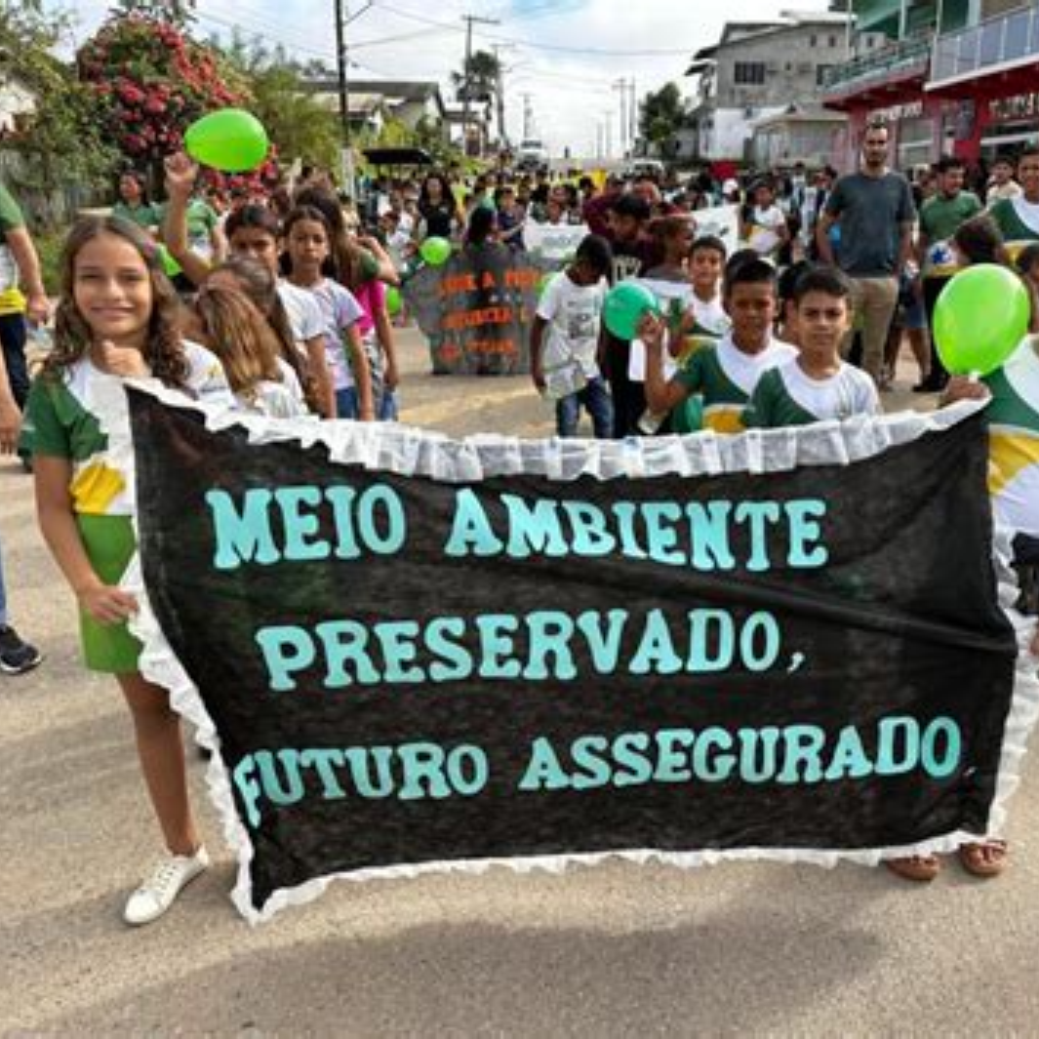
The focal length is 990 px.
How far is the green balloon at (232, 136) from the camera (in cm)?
347.9
